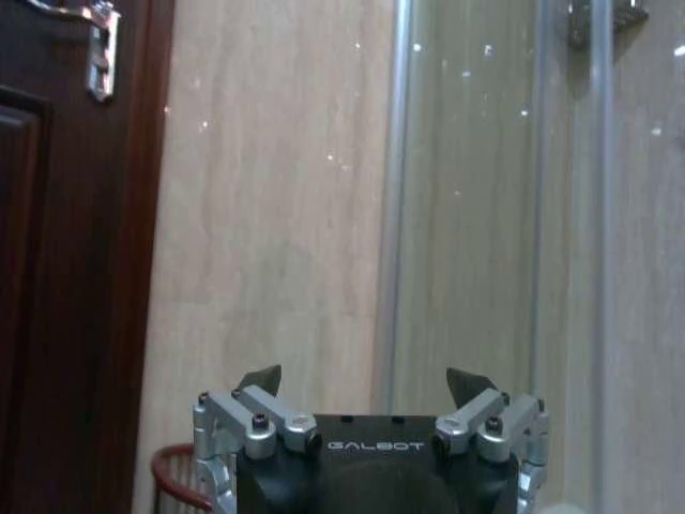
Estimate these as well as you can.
Prompt: How big is the depth gap between pixel (535, 230) and pixel (193, 99)? Answer in a sentence.
Response: My estimate is 46.4 cm.

Prompt: How big is the depth gap between pixel (553, 144) and pixel (490, 26)? Answer in a sentence.
Response: My estimate is 24.6 cm.

Prompt: How far into the scene is pixel (478, 48), counting from the camera? Tell me briefly.
Response: Around 91.8 cm.

Prompt: How far away does pixel (528, 102) sit from the point where this was shot? Tell me briefly.
Response: Looks like 111.5 cm.

Prompt: I want to know how far pixel (486, 284) is from the camera. Tell me briefly.
Response: Roughly 100.8 cm from the viewpoint.

Prompt: Estimate how far pixel (535, 230) lies from pixel (478, 48) in the physical scene. Tell me briefly.
Response: Straight line: 48.1 cm.

